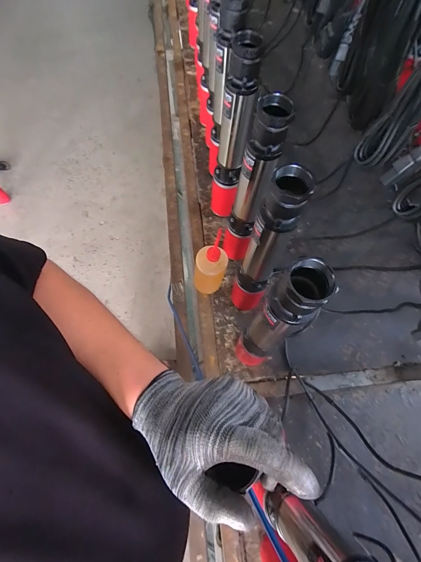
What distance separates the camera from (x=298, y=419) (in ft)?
2.07

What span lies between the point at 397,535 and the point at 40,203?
2084mm

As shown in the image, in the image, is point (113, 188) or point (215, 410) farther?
point (113, 188)

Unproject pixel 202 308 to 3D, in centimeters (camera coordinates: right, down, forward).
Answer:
(-2.2, 7.3, 73.3)

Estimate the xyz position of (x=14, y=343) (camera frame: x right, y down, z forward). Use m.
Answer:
(-0.154, 0.049, 0.215)

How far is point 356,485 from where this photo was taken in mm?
602

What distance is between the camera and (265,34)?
1.23 m

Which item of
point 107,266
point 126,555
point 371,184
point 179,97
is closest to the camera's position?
point 126,555

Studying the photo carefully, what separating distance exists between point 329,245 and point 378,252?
158 mm

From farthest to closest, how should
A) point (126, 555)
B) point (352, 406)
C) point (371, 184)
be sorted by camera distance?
1. point (371, 184)
2. point (352, 406)
3. point (126, 555)

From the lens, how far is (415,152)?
0.27 meters

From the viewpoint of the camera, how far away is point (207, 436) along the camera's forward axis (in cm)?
21.4

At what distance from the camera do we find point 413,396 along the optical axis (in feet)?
2.17

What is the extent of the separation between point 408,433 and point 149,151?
1959 mm

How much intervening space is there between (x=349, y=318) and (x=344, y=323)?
0.84 inches

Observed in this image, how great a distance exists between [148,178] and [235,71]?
142.9cm

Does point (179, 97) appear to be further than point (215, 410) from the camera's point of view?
Yes

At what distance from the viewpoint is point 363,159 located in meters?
0.47

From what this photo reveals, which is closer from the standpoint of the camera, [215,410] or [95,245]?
[215,410]

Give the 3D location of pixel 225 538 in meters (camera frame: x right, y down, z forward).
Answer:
(0.032, 0.538, 0.575)

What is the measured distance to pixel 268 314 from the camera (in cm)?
36.8

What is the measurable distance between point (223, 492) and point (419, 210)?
1.473 ft

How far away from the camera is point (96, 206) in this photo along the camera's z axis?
172.7cm
